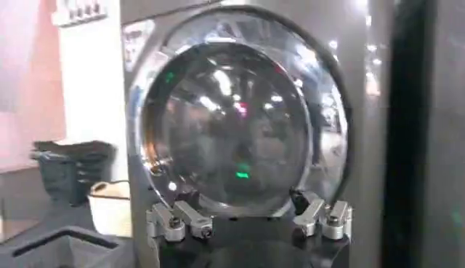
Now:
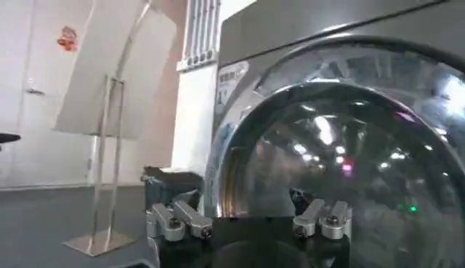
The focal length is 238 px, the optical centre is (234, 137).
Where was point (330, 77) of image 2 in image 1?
[225, 36]
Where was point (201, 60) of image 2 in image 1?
[87, 14]
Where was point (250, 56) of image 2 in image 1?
[154, 15]
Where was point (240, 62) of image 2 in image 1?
[145, 20]
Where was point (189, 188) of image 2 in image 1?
[96, 157]
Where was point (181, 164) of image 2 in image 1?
[79, 133]
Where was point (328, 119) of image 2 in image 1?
[226, 72]
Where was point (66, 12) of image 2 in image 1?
out of view
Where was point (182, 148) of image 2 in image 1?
[79, 116]
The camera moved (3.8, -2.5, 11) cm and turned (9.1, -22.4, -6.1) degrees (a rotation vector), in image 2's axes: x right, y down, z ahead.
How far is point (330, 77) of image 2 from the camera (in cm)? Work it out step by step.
In image 1: (225, 36)
Lens distortion: small
With the camera's turn undone = (225, 36) rotated by (-9.1, 22.4, 6.1) degrees = (329, 78)
Parallax in x = 329 − 330 = -1 px, too small to triangulate
Depth by eye ≈ 39.8 cm
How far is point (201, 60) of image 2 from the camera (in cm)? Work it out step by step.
In image 1: (87, 14)
Lens distortion: small
With the camera's turn undone = (87, 14) rotated by (-9.1, 22.4, 6.1) degrees = (209, 63)
Parallax in x = 209 − 201 = 8 px, too small to triangulate
Depth by eye ≈ 199.6 cm
